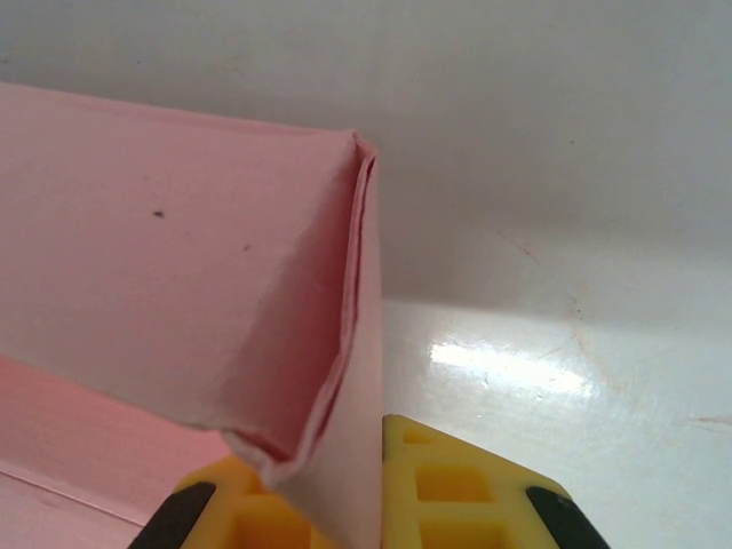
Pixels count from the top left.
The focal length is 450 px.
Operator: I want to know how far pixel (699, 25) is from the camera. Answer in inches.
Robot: 3.4 in.
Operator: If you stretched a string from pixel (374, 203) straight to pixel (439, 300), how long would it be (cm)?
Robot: About 3.1 cm apart.
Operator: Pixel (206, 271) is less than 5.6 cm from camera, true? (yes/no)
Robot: No
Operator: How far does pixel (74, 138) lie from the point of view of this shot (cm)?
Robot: Somewhere near 11.5 cm.
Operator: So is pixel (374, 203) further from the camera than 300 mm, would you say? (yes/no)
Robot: No
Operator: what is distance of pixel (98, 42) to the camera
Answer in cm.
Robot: 11.5 cm.
